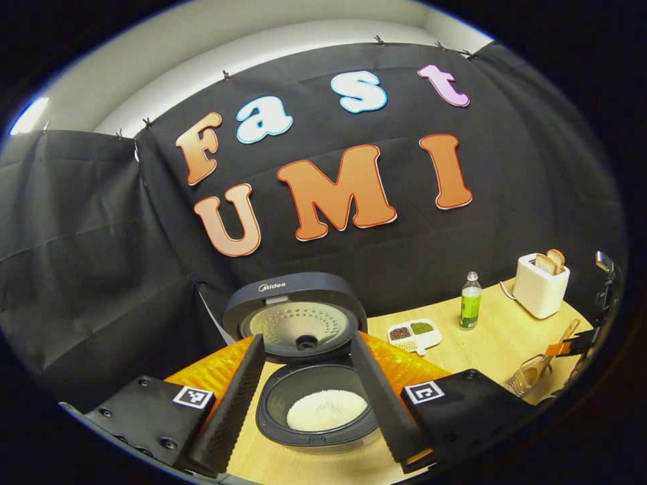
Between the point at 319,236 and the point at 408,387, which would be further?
the point at 319,236

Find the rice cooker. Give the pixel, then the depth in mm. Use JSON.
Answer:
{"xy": [306, 403], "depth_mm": 338}

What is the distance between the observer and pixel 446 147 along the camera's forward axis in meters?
0.59

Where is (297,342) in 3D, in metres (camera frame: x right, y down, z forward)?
(-0.044, 0.211, 0.358)

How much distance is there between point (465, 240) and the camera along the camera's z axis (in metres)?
0.66

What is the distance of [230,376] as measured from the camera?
81mm

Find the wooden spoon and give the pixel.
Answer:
(567, 335)

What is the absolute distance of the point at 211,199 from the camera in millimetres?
818

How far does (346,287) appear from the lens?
0.28 metres

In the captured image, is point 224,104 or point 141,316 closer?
point 141,316

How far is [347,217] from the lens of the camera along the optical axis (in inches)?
28.30

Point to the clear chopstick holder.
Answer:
[525, 379]

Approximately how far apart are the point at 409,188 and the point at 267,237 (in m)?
0.55

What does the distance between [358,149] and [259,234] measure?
50.9cm

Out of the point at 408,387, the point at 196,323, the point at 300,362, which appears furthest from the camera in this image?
the point at 196,323

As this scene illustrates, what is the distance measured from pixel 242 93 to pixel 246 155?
361 mm

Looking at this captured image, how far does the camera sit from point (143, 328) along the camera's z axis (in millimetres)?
540

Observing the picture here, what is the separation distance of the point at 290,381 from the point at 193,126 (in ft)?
3.80

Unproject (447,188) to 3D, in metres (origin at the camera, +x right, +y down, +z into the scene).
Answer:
(0.427, -0.206, 0.628)

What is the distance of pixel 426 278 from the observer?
0.71 meters
